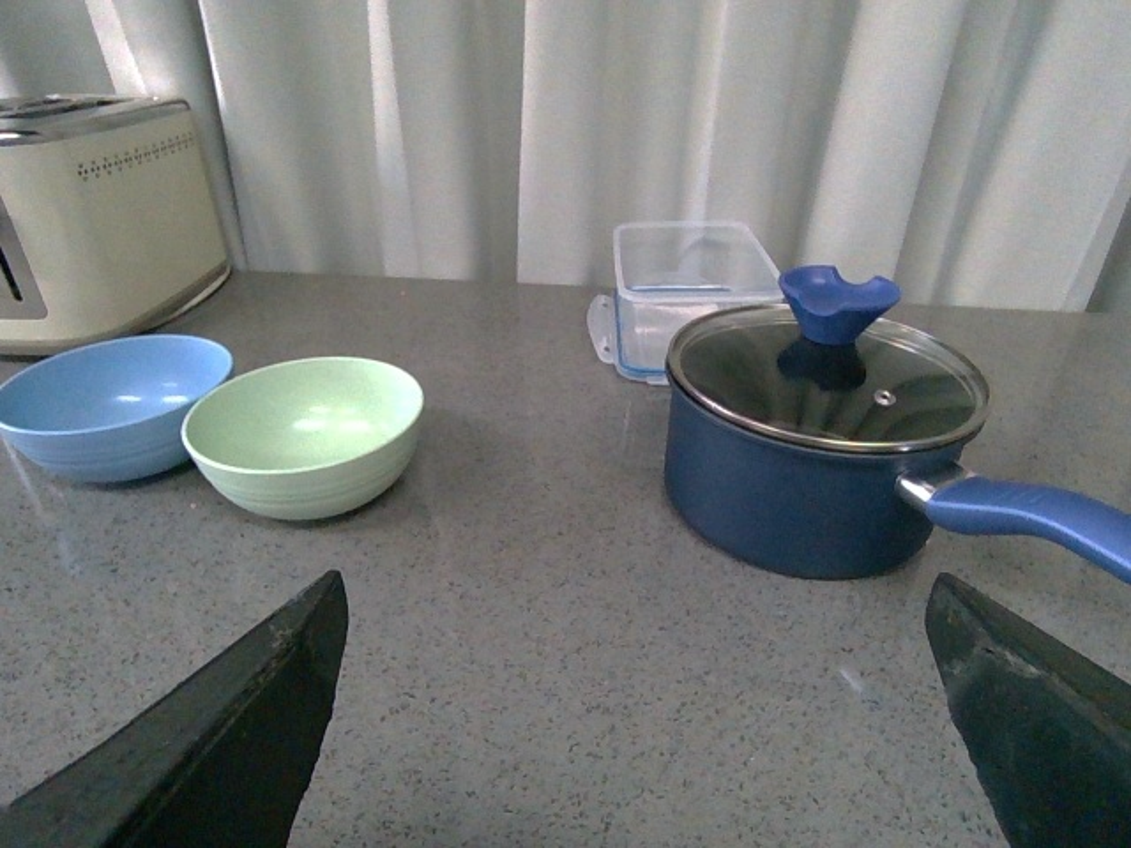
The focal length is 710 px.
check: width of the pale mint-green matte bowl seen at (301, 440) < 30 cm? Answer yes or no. yes
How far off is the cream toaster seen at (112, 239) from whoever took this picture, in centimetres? 57.9 cm or so.
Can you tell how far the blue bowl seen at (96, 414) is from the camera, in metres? About 0.479 m from the camera.
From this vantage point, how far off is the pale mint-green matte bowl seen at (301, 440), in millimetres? Depth: 465 mm.
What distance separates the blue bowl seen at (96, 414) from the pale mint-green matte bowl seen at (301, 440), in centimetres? roughly 14.9 cm
